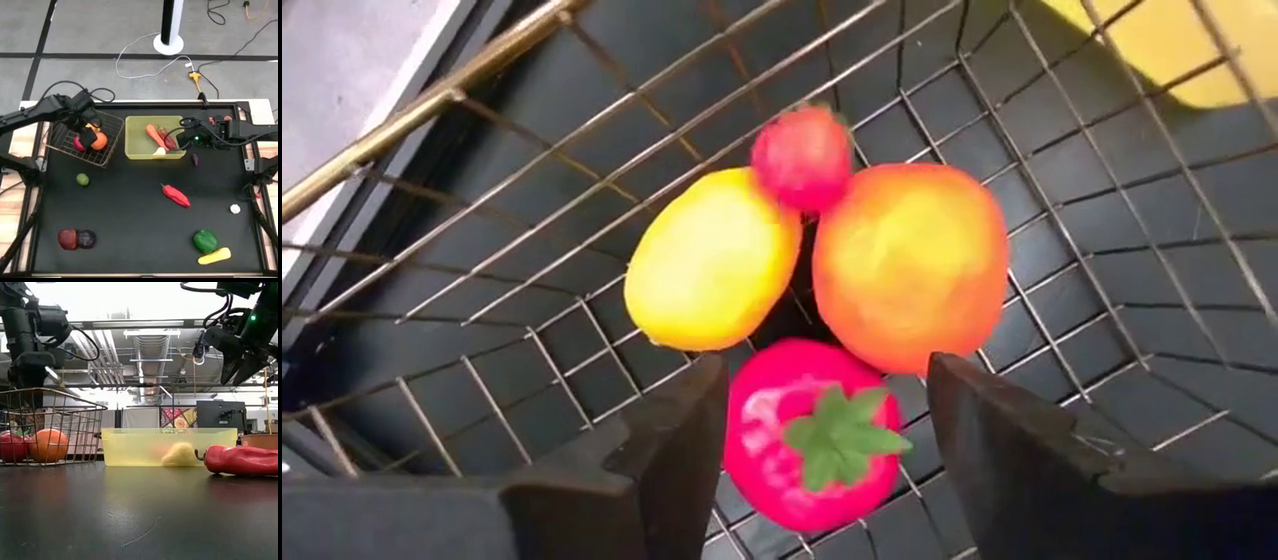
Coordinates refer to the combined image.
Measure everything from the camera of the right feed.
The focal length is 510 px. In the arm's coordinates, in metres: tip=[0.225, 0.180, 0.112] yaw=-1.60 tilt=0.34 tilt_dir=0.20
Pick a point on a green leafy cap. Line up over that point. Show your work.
Green leafy cap: pixel (812, 440)
Going straight down, the gripper lands at: (830, 335)
Gap right in the image ~ -0.006 m
Gap up in the image ~ -0.033 m
Image right, in the arm's axes = (cos(yaw), sin(yaw)) = (cos(-1.60), sin(-1.60)) = (-0.029, -1.000)
Image up, in the arm's axes = (-sin(yaw), cos(yaw)) = (1.000, -0.029)
Move = gap right * image right + gap up * image up = -0.006 * (-0.029, -1.000) + (-0.033) * (1.000, -0.029) = (-0.033, 0.007) m
Goal = tip + move = (0.225, 0.180) + (-0.033, 0.007) = (0.192, 0.187) m
Distance to move = sqrt((-0.033)**2 + 0.007**2) = 0.034 m
Lined up to begin with (within 0.02 m)? 0.034 >= 0.02, so no
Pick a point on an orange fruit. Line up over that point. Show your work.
Orange fruit: pixel (912, 265)
Going straight down, the gripper lands at: (830, 335)
Gap right in the image ~ 0.026 m
Gap up in the image ~ 0.024 m
Image right, in the arm's axes = (cos(yaw), sin(yaw)) = (cos(-1.60), sin(-1.60)) = (-0.029, -1.000)
Image up, in the arm's axes = (-sin(yaw), cos(yaw)) = (1.000, -0.029)
Move = gap right * image right + gap up * image up = 0.026 * (-0.029, -1.000) + 0.024 * (1.000, -0.029) = (0.023, -0.027) m
Goal = tip + move = (0.225, 0.180) + (0.023, -0.027) = (0.248, 0.153) m
Distance to move = sqrt(0.023**2 + (-0.027)**2) = 0.035 m
Lined up to begin with (within 0.02 m)? 0.035 >= 0.02, so no
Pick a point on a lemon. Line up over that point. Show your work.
Lemon: pixel (710, 258)
Going straight down, the gripper lands at: (830, 335)
Gap right in the image ~ -0.041 m
Gap up in the image ~ 0.027 m
Image right, in the arm's axes = (cos(yaw), sin(yaw)) = (cos(-1.60), sin(-1.60)) = (-0.029, -1.000)
Image up, in the arm's axes = (-sin(yaw), cos(yaw)) = (1.000, -0.029)
Move = gap right * image right + gap up * image up = -0.041 * (-0.029, -1.000) + 0.027 * (1.000, -0.029) = (0.028, 0.040) m
Goal = tip + move = (0.225, 0.180) + (0.028, 0.040) = (0.253, 0.220) m
Distance to move = sqrt(0.028**2 + 0.040**2) = 0.049 m
Lined up to begin with (within 0.02 m)? 0.049 >= 0.02, so no
